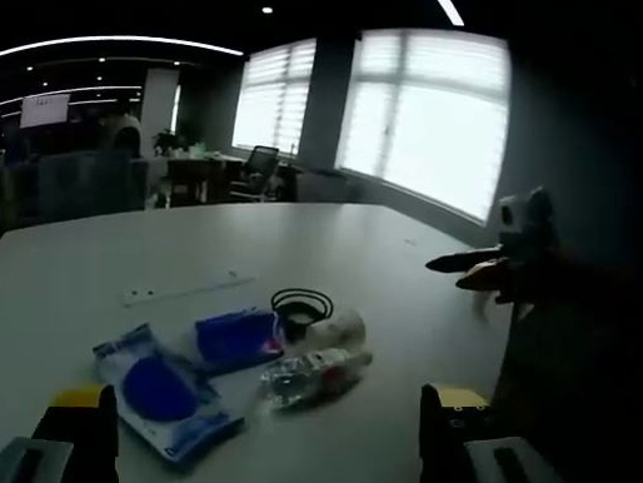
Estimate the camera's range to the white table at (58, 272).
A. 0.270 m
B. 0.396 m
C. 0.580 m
B
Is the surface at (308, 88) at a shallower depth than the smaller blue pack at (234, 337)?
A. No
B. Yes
A
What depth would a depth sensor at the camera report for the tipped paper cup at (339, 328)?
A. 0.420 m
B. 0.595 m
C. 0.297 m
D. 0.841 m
A
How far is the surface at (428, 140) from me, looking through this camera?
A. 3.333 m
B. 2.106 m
B
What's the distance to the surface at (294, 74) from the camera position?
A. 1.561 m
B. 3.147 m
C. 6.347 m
B
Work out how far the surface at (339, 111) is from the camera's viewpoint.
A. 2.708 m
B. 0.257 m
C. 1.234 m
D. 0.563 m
A
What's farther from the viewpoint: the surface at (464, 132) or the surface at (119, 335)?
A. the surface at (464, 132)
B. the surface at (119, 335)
A
